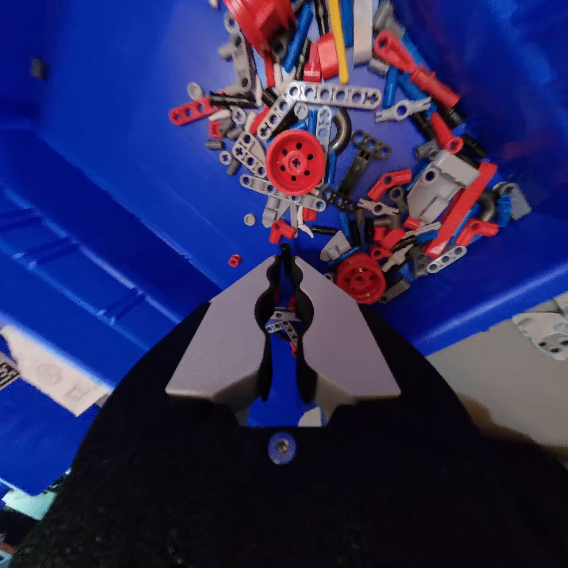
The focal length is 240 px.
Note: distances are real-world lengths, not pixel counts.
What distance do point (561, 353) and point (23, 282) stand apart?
321 mm

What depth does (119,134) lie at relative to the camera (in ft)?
0.508

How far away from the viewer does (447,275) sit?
0.485ft

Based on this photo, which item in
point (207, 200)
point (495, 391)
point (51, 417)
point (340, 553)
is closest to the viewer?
point (340, 553)

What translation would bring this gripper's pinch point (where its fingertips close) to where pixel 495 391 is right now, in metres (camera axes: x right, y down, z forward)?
(0.180, 0.106, 0.050)

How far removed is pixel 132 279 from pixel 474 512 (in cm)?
17.7

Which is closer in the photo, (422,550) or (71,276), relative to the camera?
(422,550)

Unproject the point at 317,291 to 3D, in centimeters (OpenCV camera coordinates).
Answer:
(1.4, 0.3, 10.4)

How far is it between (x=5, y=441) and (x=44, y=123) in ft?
1.098

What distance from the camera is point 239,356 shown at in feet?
0.244

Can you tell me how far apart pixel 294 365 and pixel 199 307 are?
0.134 m

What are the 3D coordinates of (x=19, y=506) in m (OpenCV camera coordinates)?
(-0.881, 0.741, 0.796)

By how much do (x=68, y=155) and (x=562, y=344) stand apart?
1.200 feet

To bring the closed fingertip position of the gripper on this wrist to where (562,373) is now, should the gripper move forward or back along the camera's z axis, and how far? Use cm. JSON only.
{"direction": "forward", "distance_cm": 3.0}

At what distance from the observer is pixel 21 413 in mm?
283

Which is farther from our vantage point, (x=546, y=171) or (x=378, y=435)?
(x=546, y=171)

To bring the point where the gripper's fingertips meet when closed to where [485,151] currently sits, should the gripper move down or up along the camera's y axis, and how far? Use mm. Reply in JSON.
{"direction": "up", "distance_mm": 53}

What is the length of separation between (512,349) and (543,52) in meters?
0.188

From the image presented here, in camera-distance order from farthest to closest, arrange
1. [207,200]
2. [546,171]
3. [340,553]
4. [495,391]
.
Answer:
1. [495,391]
2. [207,200]
3. [546,171]
4. [340,553]

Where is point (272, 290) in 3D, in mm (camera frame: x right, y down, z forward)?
(-5, 3, 109)

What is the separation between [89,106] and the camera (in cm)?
15.0

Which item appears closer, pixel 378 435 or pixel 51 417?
pixel 378 435

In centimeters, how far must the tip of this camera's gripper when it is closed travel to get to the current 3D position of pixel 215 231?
6.1

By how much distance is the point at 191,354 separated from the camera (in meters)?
0.075

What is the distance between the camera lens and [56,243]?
0.136 meters

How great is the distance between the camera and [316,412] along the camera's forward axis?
0.262 m

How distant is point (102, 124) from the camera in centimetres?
15.3
